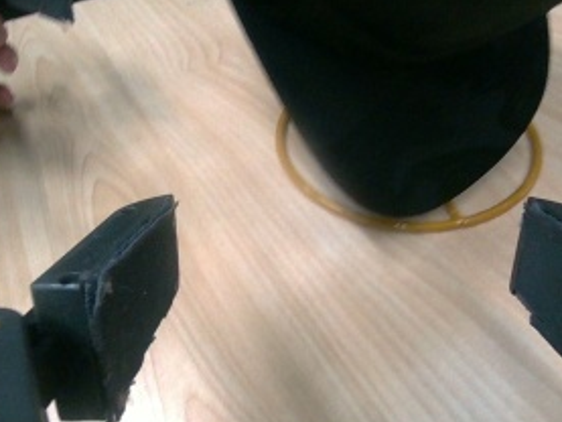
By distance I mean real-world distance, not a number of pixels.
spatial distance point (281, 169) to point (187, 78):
13.1 centimeters.
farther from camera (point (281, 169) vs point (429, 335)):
Point (281, 169).
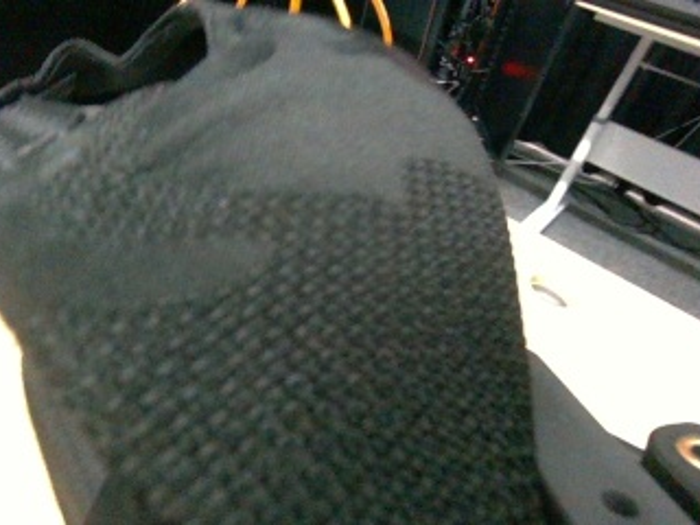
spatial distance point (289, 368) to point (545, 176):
220.6 centimeters.
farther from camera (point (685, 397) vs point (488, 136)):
Point (488, 136).
